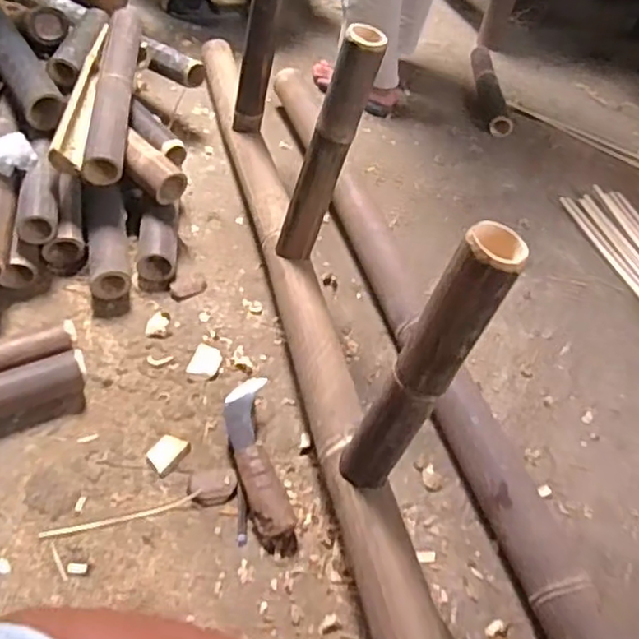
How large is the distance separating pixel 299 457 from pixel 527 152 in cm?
100.1

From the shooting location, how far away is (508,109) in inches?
65.89

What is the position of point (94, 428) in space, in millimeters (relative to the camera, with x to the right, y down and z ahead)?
(-311, 140, 959)

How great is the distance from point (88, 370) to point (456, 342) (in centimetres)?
60.6

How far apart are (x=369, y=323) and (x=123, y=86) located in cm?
62.4

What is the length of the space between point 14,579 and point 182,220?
655mm

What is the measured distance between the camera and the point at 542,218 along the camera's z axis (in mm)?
1419

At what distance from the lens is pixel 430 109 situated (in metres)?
1.672

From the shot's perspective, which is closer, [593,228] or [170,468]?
[170,468]

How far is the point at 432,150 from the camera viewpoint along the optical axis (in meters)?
1.525

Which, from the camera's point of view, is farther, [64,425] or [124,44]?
[124,44]

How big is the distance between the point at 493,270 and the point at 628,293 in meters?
0.861

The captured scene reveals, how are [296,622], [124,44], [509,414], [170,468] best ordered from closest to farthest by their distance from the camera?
1. [296,622]
2. [170,468]
3. [509,414]
4. [124,44]

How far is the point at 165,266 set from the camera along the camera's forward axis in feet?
3.704

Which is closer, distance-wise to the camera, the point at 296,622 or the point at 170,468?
the point at 296,622

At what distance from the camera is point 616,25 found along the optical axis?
2152 mm

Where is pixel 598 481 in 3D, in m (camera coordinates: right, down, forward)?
(0.412, 0.226, 1.023)

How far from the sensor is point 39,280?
1.092 metres

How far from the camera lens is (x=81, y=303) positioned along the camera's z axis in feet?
3.538

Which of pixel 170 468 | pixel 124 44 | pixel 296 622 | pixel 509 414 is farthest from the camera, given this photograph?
pixel 124 44

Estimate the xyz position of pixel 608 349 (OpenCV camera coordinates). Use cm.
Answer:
(52.3, 4.5, 120.7)

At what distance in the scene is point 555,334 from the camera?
3.931ft

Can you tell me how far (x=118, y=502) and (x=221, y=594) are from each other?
0.571 feet
